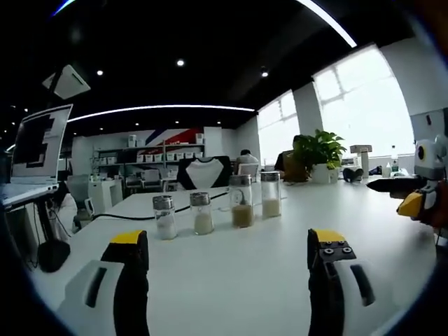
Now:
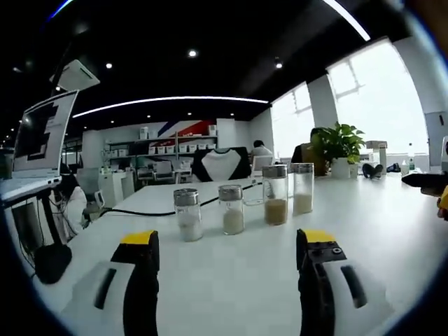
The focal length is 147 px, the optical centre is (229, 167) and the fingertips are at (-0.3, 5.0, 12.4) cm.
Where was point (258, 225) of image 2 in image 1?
[227, 227]
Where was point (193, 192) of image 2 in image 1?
[168, 198]
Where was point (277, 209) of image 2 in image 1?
[244, 213]
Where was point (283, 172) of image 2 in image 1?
[246, 181]
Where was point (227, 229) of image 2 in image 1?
[198, 230]
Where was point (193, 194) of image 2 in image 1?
[167, 199]
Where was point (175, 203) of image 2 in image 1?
[153, 207]
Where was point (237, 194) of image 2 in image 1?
[205, 200]
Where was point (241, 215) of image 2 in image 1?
[210, 218]
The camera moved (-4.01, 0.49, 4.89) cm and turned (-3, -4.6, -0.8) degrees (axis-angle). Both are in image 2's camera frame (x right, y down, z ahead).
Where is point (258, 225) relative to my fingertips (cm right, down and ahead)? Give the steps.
Match in image 1: (227, 227)
Lens distortion: too large to triangulate
Estimated depth ≈ 28.6 cm
Right of the camera ≈ 6.2 cm
Down from the camera ≈ 12.1 cm
From the fingertips = (right, down, depth) - fingertips = (6.2, 12.1, 28.6) - (-0.3, 5.0, 12.4) = (6.5, 7.1, 16.2) cm
Between the fingers? no
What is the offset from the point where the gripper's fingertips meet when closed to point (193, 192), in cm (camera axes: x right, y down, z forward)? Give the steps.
Match in image 1: (168, 198)
Lens distortion: too large to triangulate
Estimated depth ≈ 23.5 cm
Right of the camera = (x - centre x) * depth / focal length = (193 - 229) * 23.5 / 147 = -5.8 cm
Down from the camera = (y - centre y) * depth / focal length = (192 - 167) * 23.5 / 147 = 4.0 cm
From the fingertips = (right, down, depth) - fingertips = (-5.8, 4.0, 23.5) - (-0.3, 5.0, 12.4) = (-5.5, -1.0, 11.1) cm
Between the fingers? no
